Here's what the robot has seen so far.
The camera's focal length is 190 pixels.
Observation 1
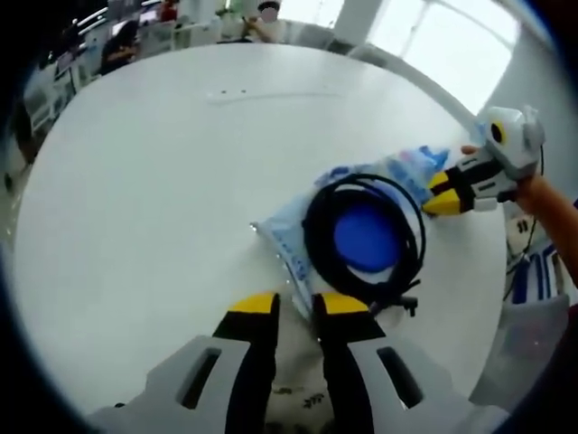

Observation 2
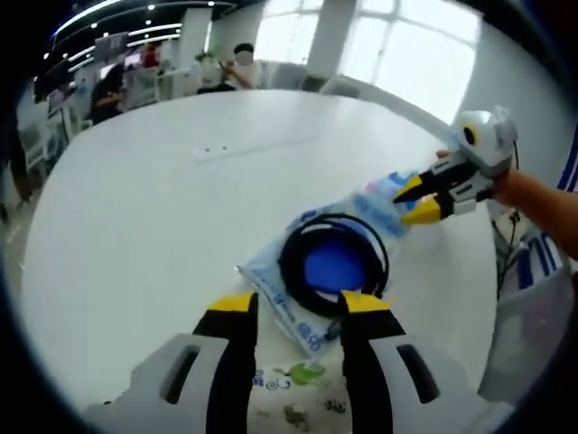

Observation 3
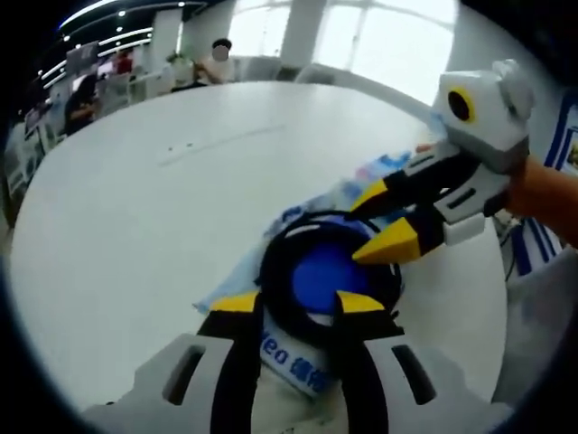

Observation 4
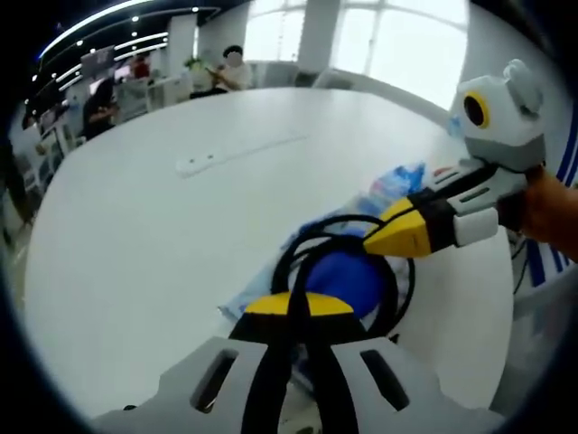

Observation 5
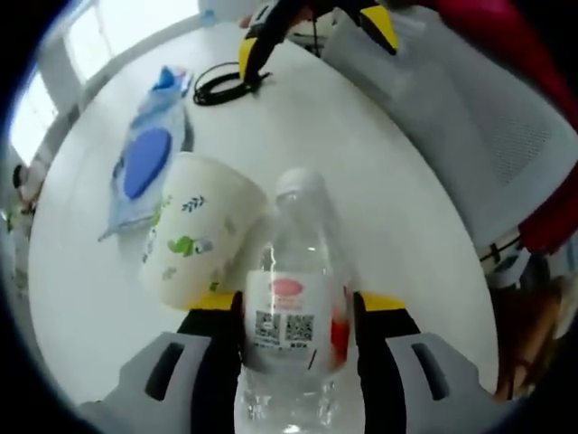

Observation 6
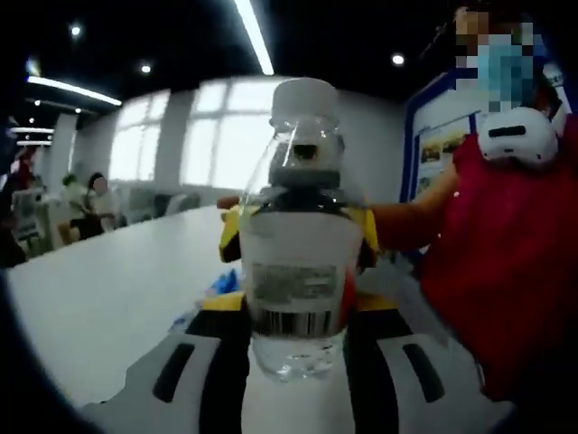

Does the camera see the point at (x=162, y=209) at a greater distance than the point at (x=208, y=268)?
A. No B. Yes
B. Yes
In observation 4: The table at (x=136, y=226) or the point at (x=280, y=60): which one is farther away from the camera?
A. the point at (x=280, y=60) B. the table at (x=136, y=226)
A. the point at (x=280, y=60)
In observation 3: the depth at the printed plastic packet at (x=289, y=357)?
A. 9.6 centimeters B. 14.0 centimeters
A. 9.6 centimeters
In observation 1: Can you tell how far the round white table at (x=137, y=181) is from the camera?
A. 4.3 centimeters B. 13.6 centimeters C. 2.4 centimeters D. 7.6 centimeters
B. 13.6 centimeters
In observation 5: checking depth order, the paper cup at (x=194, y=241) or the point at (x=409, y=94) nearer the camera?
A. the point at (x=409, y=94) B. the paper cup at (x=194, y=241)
B. the paper cup at (x=194, y=241)
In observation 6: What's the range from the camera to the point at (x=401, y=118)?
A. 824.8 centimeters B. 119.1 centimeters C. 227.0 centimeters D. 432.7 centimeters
C. 227.0 centimeters
